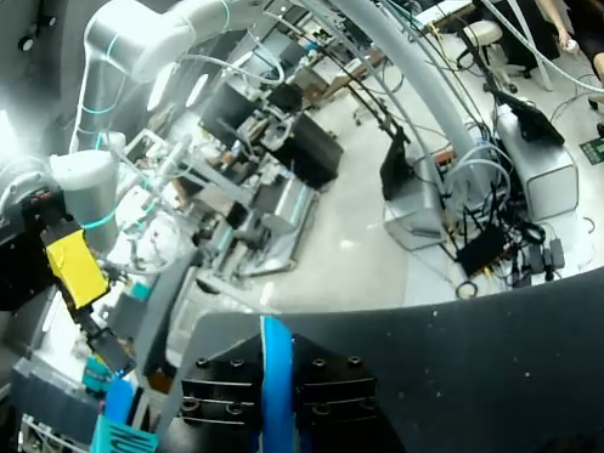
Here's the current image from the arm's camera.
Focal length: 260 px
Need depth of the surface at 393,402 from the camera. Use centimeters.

approx. 16.4 centimeters

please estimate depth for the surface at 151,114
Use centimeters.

approx. 414.8 centimeters

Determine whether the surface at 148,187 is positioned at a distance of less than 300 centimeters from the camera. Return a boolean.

true

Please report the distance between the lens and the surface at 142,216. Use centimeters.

approx. 183.8 centimeters

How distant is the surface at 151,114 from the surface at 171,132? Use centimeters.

approx. 63.9 centimeters

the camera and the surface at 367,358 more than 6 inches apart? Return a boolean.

true

